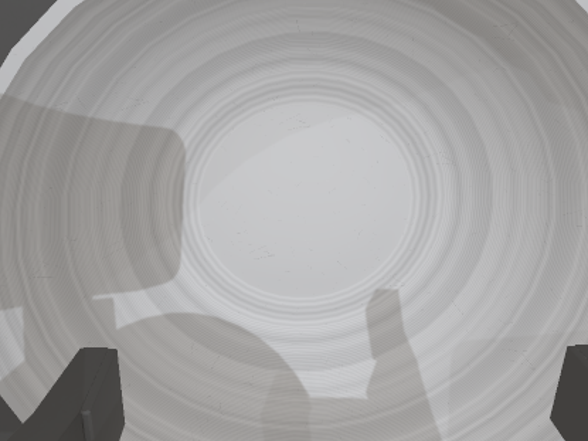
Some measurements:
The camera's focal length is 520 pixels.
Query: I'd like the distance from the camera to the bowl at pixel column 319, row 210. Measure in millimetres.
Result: 184 mm from the camera.
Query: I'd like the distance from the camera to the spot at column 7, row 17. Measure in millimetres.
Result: 154 mm from the camera.
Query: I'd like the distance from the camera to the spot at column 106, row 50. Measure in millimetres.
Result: 122 mm from the camera.
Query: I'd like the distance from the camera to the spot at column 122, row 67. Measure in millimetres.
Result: 131 mm from the camera.
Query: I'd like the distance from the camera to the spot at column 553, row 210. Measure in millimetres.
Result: 158 mm from the camera.
